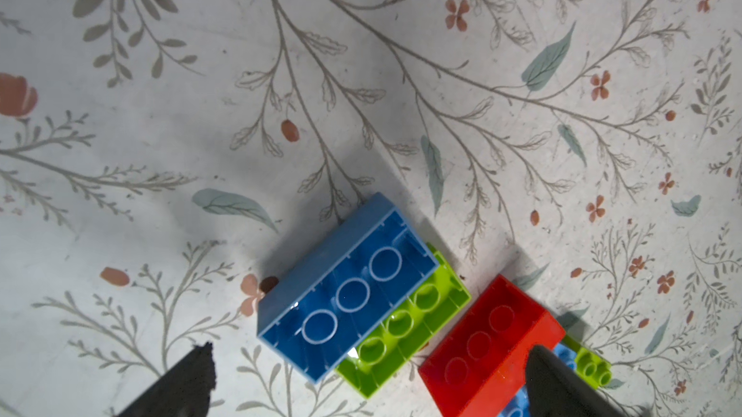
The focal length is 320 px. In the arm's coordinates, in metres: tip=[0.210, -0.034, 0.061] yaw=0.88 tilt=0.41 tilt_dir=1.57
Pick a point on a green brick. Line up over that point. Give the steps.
Green brick: at (432, 306)
Spot straight below the gripper: (345, 313)
Offset right in the picture ≈ 0.042 m
Offset up in the picture ≈ -0.012 m (measured parallel to the ground, though from here the point appears above the landing spot)
Picture right, in the arm's axes = (cos(yaw), sin(yaw)) = (cos(0.88), sin(0.88)) = (0.637, 0.771)
Picture up, in the arm's axes = (-sin(yaw), cos(yaw)) = (-0.771, 0.637)
Move = offset right × picture right + offset up × picture up = 0.042 × (0.637, 0.771) + (-0.012) × (-0.771, 0.637) = (0.036, 0.025) m
New position = tip + move = (0.210, -0.034) + (0.036, 0.025) = (0.246, -0.009) m
Length of the move = √(0.036² + 0.025²) = 0.044 m
Lined up before the move (within 0.02 m)? 0.044 ≥ 0.02, so no
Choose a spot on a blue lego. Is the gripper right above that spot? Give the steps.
Blue lego: at (368, 266)
Spot straight below the gripper: (345, 313)
Offset right in the picture ≈ 0.009 m
Offset up in the picture ≈ 0.015 m
Picture right, in the arm's axes = (cos(yaw), sin(yaw)) = (cos(0.88), sin(0.88)) = (0.637, 0.771)
Picture up, in the arm's axes = (-sin(yaw), cos(yaw)) = (-0.771, 0.637)
Move = offset right × picture right + offset up × picture up = 0.009 × (0.637, 0.771) + 0.015 × (-0.771, 0.637) = (-0.006, 0.016) m
New position = tip + move = (0.210, -0.034) + (-0.006, 0.016) = (0.204, -0.018) m
Length of the move = √((-0.006)² + 0.016²) = 0.017 m
Lined up (within 0.02 m)? 0.017 < 0.02, so yes
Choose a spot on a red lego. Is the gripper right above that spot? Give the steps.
Red lego: at (473, 371)
Spot straight below the gripper: (345, 313)
Offset right in the picture ≈ 0.059 m
Offset up in the picture ≈ -0.040 m
Picture right, in the arm's axes = (cos(yaw), sin(yaw)) = (cos(0.88), sin(0.88)) = (0.637, 0.771)
Picture up, in the arm's axes = (-sin(yaw), cos(yaw)) = (-0.771, 0.637)
Move = offset right × picture right + offset up × picture up = 0.059 × (0.637, 0.771) + (-0.040) × (-0.771, 0.637) = (0.068, 0.020) m
New position = tip + move = (0.210, -0.034) + (0.068, 0.020) = (0.278, -0.014) m
Length of the move = √(0.068² + 0.020²) = 0.071 m
Lined up (within 0.02 m)? 0.071 ≥ 0.02, so no
